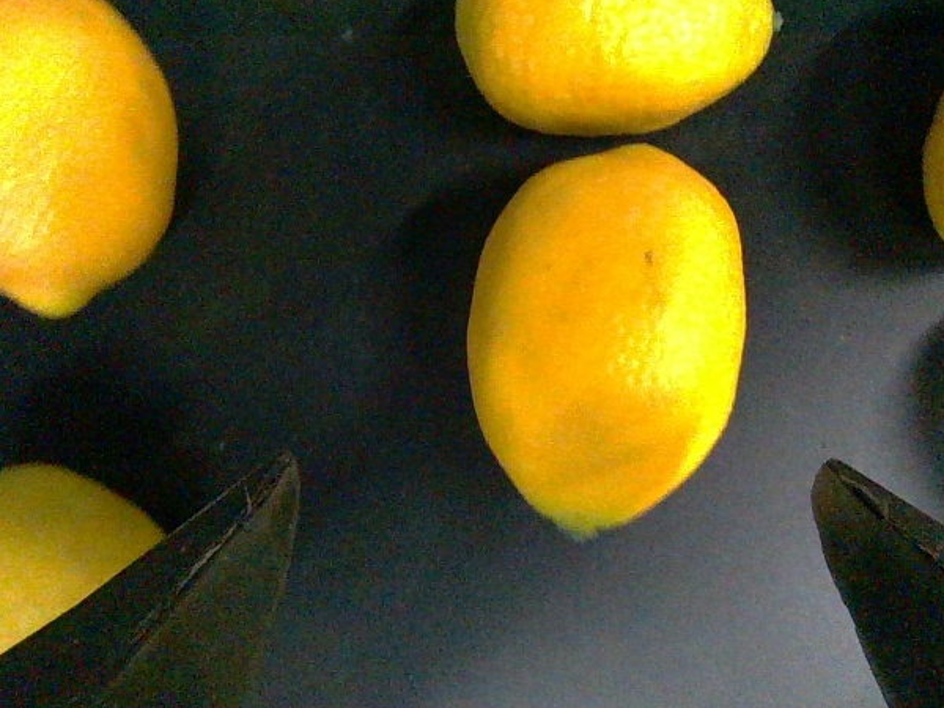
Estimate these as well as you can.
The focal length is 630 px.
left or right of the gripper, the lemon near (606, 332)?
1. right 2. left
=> 1
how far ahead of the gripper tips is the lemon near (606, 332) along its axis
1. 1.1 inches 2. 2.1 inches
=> 1
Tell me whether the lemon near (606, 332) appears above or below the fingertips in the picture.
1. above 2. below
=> 1
